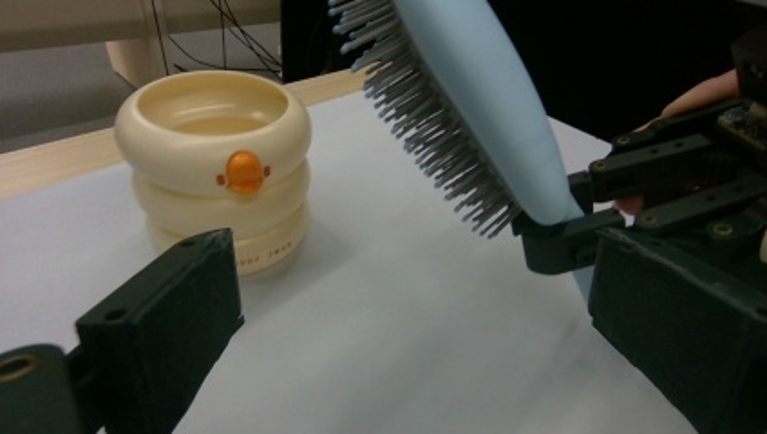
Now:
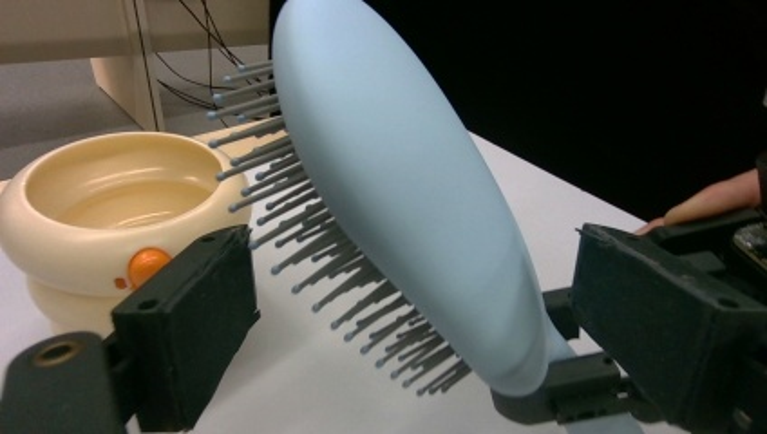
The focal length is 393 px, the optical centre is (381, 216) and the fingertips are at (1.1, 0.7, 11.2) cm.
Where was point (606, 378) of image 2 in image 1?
[613, 223]
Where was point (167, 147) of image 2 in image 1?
[236, 85]
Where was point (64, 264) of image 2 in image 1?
[175, 164]
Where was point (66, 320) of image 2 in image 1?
[169, 221]
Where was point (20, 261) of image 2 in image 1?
[135, 161]
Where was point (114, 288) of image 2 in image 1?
[216, 184]
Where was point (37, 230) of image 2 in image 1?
[149, 136]
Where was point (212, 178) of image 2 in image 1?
[277, 110]
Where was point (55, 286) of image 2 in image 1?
[164, 185]
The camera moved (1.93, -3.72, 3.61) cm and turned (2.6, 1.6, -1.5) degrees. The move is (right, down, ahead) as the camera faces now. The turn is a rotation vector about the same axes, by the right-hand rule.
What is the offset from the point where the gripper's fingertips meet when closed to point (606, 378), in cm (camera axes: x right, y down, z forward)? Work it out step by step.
In image 1: (613, 223)
Lens distortion: small
Corrected for the turn = (613, 223) rotated by (-2.6, -1.6, 1.5) degrees = (598, 246)
Shift in y = 246 − 378 = -132 px
Pixels from centre = 246 − 216 = 30 px
Depth = (focal length × move down − pixels from centre × move ahead) / shift = (393 × (-3.72) − 30 × 3.61) / (-132) = (-1461.96 − 108.3) / (-132) = -1570.26 / (-132) = 11.9 cm
Right of the camera = (x − centre x) × depth / focal length = (606 − 381) × 11.9 / 393 = 6.8 cm
Down from the camera = (y − centre y) × depth / focal length = (378 − 216) × 11.9 / 393 = 4.9 cm
Offset = (right, down, depth) − fingertips = (6.8, 4.9, 11.9) − (1.1, 0.7, 11.2) = (5.7, 4.2, 0.7) cm
Is that point where the fingertips would close? no
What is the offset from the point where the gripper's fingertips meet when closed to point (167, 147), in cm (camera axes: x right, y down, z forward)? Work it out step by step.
In image 1: (236, 85)
Lens distortion: small
Corrected for the turn = (236, 85) rotated by (-2.6, -1.6, 1.5) degrees = (229, 99)
Shift in x = 229 − 167 = 62 px
Pixels from centre = 229 − 381 = -152 px
Depth = (focal length × move right − pixels from centre × move ahead) / shift = (393 × 1.93 − (-152) × 3.61) / 62 = (758.49 − (-548.72)) / 62 = 1307.21 / 62 = 21.1 cm
Right of the camera = (x − centre x) × depth / focal length = (167 − 381) × 21.1 / 393 = -11.5 cm
Down from the camera = (y − centre y) × depth / focal length = (147 − 216) × 21.1 / 393 = -3.7 cm
Offset = (right, down, depth) − fingertips = (-11.5, -3.7, 21.1) − (1.1, 0.7, 11.2) = (-12.6, -4.4, 9.9) cm
Is that point where the fingertips would close? no
